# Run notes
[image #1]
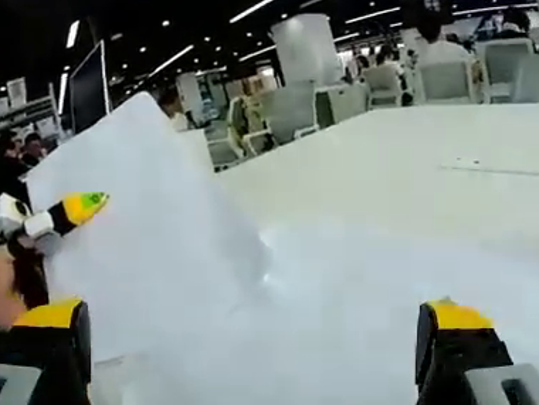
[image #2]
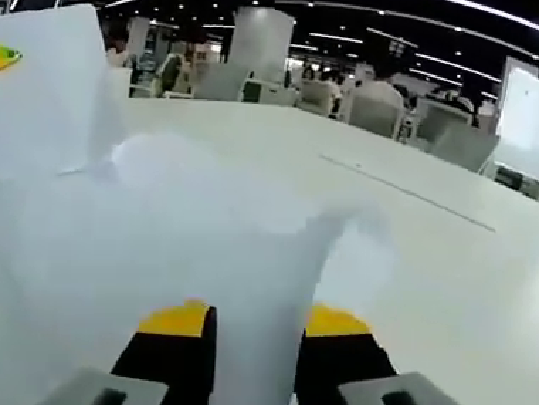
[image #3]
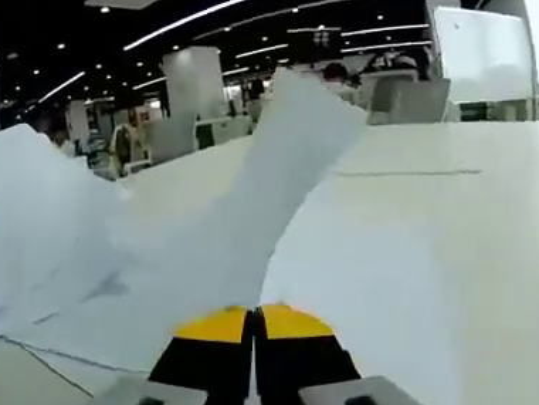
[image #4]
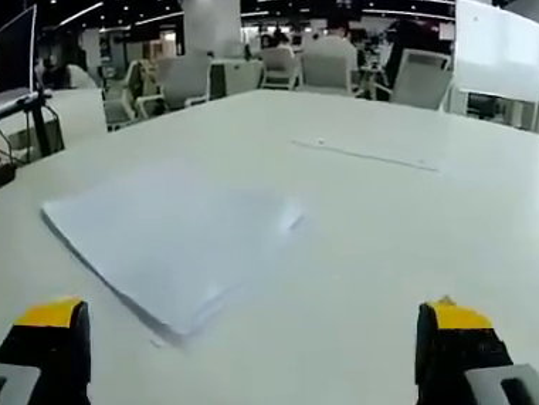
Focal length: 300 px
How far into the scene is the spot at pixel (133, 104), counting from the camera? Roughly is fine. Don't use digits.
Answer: Two hundred thirty-five centimetres
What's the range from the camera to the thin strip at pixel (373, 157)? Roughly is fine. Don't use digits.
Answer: Fifty-one centimetres
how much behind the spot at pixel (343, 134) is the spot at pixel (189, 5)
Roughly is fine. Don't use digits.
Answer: Four hundred eight centimetres
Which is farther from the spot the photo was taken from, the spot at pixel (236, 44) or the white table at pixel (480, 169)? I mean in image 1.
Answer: The spot at pixel (236, 44)
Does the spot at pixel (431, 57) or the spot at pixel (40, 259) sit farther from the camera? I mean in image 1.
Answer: The spot at pixel (431, 57)
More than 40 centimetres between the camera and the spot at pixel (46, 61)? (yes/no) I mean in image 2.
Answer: No
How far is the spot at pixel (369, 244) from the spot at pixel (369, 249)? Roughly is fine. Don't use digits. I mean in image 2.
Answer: One centimetre
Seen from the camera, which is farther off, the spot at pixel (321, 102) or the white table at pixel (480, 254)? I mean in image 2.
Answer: The spot at pixel (321, 102)
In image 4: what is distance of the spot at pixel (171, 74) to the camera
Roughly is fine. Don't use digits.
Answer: Two hundred fifty-one centimetres
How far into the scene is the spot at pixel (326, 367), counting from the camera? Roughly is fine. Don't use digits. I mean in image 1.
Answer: Sixteen centimetres
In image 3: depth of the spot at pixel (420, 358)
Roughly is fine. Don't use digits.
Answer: Twelve centimetres
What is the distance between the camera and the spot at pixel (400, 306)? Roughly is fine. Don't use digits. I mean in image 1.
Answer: Nineteen centimetres
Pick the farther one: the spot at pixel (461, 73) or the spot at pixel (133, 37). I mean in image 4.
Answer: The spot at pixel (133, 37)
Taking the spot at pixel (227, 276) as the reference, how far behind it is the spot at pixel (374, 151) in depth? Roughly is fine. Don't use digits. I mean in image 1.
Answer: Thirty centimetres
